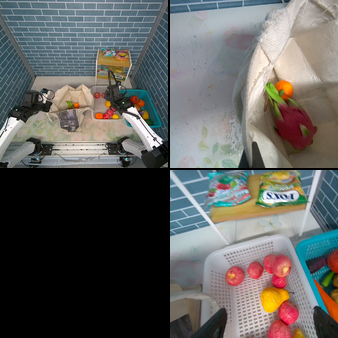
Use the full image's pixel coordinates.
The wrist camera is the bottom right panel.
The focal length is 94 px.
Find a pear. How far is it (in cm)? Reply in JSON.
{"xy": [272, 298], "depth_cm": 25.5}
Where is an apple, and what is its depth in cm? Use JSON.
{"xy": [288, 311], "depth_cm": 25.0}
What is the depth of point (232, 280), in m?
0.302
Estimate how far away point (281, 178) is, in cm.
27.5
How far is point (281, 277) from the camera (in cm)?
29.1
